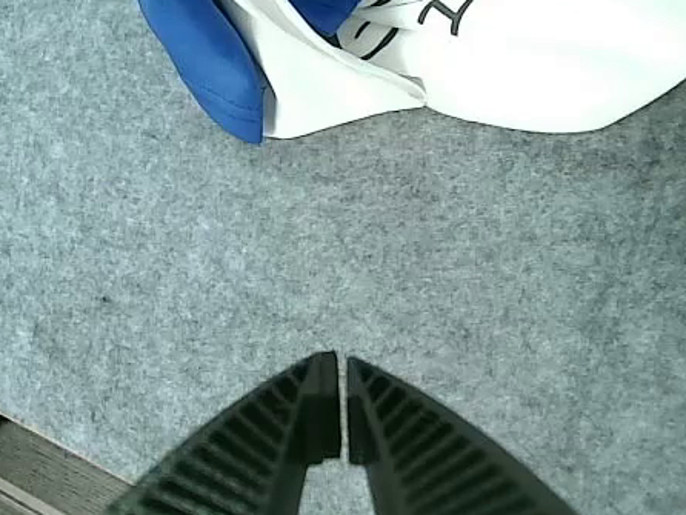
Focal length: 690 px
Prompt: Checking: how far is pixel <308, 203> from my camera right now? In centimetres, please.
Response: Approx. 29.6 centimetres.

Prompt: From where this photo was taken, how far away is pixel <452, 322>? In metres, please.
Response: Approx. 0.269 metres.

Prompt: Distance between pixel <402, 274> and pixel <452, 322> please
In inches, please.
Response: Approx. 1.1 inches.

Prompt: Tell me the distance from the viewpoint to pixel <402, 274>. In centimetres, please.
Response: Approx. 27.8 centimetres.

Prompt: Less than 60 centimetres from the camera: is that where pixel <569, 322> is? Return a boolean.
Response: True

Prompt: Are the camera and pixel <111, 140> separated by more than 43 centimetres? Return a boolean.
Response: False

